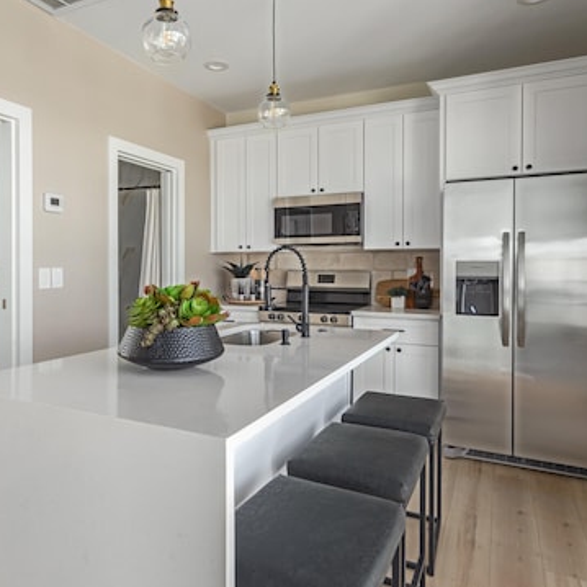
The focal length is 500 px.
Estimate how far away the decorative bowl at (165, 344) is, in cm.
147.9
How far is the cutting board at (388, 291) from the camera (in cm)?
422.1
